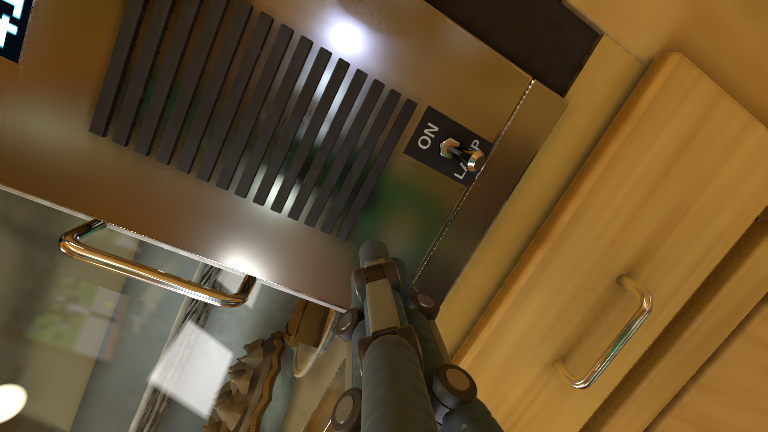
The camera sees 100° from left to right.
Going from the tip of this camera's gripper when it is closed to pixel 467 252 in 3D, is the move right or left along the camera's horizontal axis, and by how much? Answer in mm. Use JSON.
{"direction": "right", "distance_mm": 70}

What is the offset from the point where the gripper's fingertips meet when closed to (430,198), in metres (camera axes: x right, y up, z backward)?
(0.037, 0.044, -0.070)

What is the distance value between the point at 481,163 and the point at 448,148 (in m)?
0.03

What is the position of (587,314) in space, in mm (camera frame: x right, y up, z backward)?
(181, -88, -290)

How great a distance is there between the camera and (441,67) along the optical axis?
0.706 feet

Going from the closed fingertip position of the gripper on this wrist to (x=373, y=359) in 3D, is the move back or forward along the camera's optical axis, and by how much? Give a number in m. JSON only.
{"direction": "back", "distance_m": 0.089}

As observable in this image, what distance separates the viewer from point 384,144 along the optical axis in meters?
0.22

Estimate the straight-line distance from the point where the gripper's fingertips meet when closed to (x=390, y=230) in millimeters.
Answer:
77

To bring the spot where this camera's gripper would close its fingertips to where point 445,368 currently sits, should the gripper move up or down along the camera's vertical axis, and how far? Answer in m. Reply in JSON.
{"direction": "down", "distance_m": 0.021}

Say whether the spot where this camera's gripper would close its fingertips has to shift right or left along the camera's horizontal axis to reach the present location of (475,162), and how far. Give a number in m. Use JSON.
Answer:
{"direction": "right", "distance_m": 0.061}

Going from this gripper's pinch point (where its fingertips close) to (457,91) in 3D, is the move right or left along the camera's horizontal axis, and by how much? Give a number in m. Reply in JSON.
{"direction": "right", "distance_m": 0.053}

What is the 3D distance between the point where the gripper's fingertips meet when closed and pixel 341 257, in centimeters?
8.0

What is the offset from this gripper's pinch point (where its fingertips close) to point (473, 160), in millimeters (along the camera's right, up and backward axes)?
(60, 67, -36)

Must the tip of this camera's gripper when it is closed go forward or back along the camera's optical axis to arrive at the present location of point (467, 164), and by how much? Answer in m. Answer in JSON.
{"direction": "forward", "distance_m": 0.038}

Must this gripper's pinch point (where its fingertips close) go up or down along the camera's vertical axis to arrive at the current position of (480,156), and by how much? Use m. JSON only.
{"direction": "up", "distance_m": 0.069}

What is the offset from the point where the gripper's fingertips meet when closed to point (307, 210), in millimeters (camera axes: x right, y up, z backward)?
(-52, 35, -59)

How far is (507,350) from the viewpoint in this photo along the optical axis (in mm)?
290

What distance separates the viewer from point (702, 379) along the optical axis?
350 millimetres
